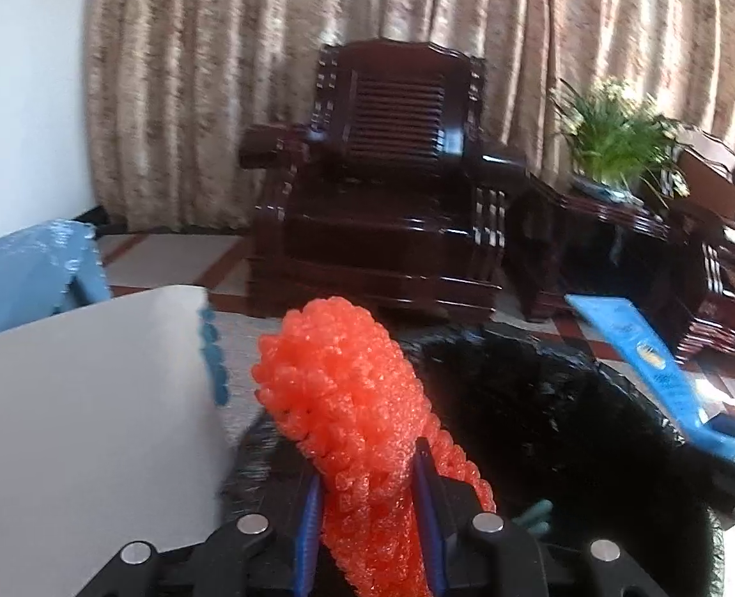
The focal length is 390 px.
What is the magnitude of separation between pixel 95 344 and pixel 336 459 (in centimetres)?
37.1

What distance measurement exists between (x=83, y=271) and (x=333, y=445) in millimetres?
1027

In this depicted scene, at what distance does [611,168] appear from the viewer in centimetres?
116.7

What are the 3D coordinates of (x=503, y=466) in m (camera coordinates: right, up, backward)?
(0.136, -0.162, -0.344)

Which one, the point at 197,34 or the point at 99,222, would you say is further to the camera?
the point at 99,222

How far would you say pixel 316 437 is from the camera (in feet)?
0.304

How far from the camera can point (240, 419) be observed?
35.49 inches

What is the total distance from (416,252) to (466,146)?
665 mm

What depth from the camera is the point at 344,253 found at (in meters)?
1.157

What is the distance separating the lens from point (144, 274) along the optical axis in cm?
157.2

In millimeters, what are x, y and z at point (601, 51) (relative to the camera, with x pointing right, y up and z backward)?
(1090, 1228, -1349)

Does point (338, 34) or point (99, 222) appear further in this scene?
point (99, 222)

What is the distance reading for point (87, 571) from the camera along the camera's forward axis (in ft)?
0.481

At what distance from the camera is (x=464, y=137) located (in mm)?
1482

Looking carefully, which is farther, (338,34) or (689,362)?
(338,34)

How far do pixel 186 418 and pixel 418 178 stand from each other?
4.815ft

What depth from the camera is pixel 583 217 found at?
3.870ft

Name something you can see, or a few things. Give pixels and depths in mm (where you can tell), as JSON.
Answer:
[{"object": "orange foam net sleeve", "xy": [349, 387]}, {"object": "tube", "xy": [643, 361], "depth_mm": 140}, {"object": "blue stool", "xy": [30, 271]}, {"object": "green plant", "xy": [618, 137], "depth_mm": 1084}, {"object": "black-lined trash bin", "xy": [592, 425], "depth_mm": 290}, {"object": "white table", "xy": [36, 425], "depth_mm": 237}]
